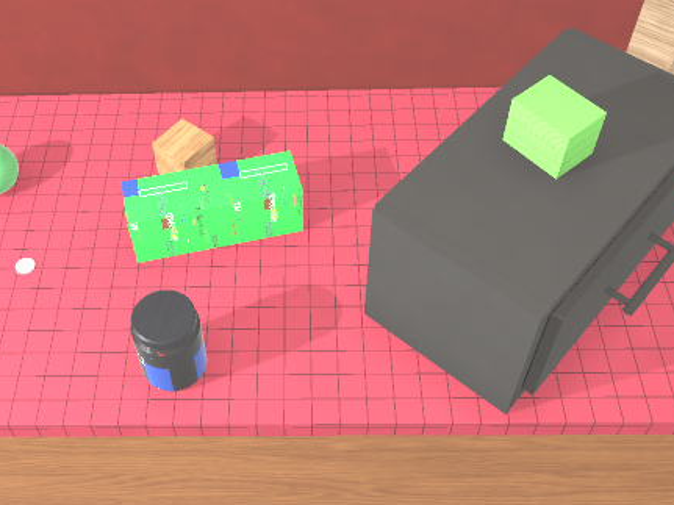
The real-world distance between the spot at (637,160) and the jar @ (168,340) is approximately fifty centimetres.
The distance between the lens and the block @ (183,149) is one hundred eight centimetres.
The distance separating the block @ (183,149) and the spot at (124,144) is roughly twelve centimetres.
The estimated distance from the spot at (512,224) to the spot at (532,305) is nine centimetres.
